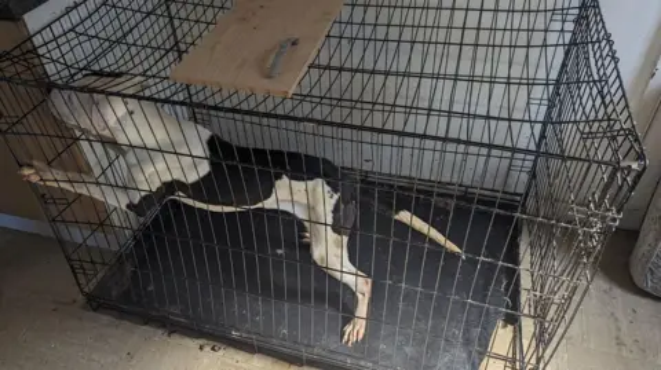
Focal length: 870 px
Please tell me how long the black and white dog seen at (215, 175) is. Answer in a sentence.
It's 3.6 feet long.

How far away does the black plastic cage tray seen at (318, 303) sit from the point where this was shot? Answer in a sentence.
It's 7.7 feet away.

From the camera, how far is the black and white dog seen at (215, 175)? Answer in a sentence.
I'd estimate 7.2 feet.

Please compute the straight-line distance between the black plastic cage tray seen at (318, 303) and the black and white dog seen at (215, 175). Tell me briefly.
1.5 feet or so.

Can you estimate how long the black plastic cage tray seen at (318, 303) is? Tell me briefly.
Maybe 3.7 feet.

